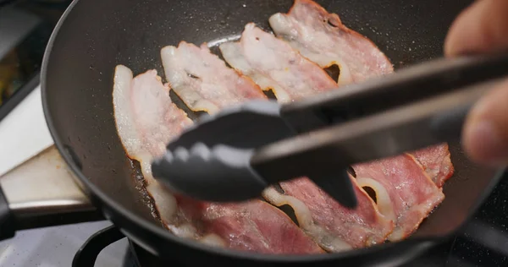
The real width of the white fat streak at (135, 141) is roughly 1.0 centimetres.
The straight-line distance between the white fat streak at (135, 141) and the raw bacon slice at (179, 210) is 5.9 centimetres.
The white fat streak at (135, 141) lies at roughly 45.2 centimetres from the camera.
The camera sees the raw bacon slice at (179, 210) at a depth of 42.3 centimetres.
